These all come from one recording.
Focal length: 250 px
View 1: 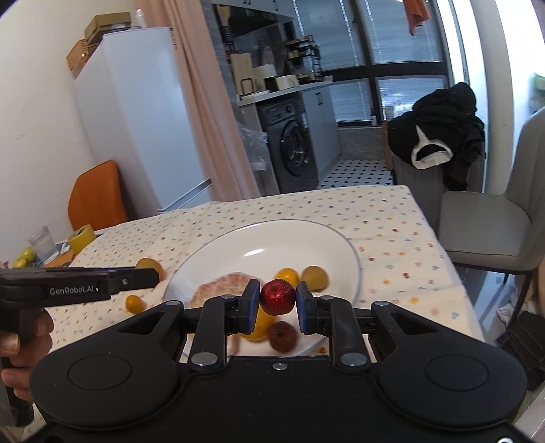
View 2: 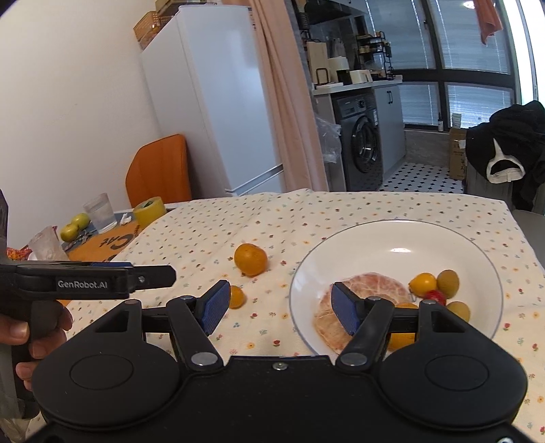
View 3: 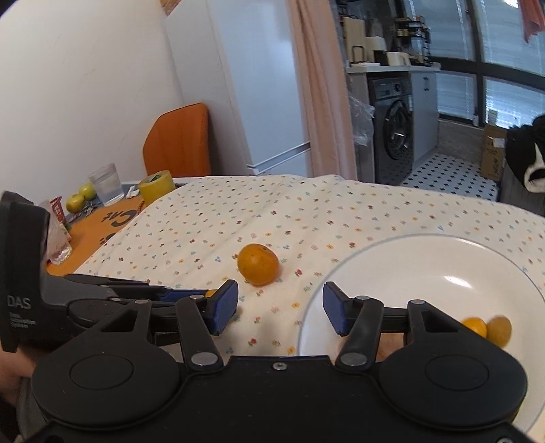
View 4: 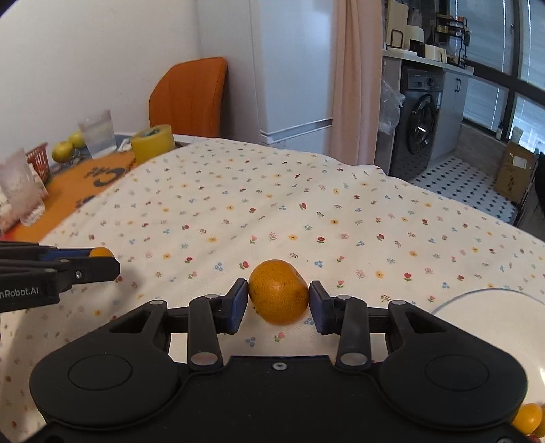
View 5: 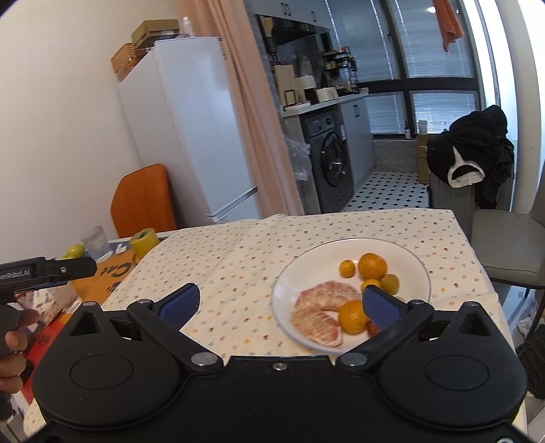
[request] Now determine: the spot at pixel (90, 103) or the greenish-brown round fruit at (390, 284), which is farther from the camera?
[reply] the spot at pixel (90, 103)
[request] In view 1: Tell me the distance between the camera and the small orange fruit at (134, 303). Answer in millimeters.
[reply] approx. 284 millimetres
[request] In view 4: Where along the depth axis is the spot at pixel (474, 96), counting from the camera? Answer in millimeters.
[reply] approx. 1673 millimetres
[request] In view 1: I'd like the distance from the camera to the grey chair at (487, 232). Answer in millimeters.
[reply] approx. 652 millimetres
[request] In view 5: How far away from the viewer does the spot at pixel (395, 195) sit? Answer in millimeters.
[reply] approx. 2137 millimetres
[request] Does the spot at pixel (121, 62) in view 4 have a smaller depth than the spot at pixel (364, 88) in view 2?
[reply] yes
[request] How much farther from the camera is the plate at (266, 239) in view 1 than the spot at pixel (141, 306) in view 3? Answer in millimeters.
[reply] 244 millimetres
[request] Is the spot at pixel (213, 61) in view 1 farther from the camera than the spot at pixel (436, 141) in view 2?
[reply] no
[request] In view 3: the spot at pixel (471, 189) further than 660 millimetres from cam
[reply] yes
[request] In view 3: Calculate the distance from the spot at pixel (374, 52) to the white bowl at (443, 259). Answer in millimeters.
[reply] approx. 2023 millimetres
